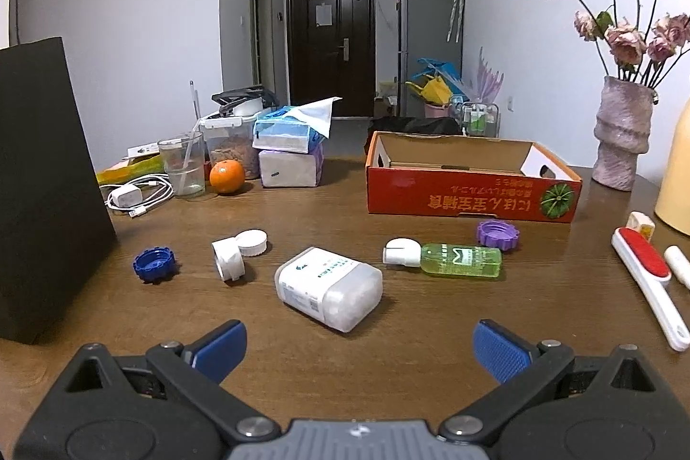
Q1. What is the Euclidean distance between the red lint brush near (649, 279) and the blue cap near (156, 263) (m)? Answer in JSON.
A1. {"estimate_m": 0.614}

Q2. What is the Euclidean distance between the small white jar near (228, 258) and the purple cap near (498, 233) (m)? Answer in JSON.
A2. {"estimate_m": 0.328}

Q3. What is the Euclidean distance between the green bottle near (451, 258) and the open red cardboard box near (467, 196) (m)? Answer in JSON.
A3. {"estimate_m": 0.158}

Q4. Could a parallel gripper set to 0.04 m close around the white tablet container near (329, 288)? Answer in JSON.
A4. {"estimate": false}

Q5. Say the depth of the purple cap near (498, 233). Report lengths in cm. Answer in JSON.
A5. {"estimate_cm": 43.6}

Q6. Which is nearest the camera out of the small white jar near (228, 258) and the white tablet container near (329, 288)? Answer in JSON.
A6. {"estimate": "white tablet container"}

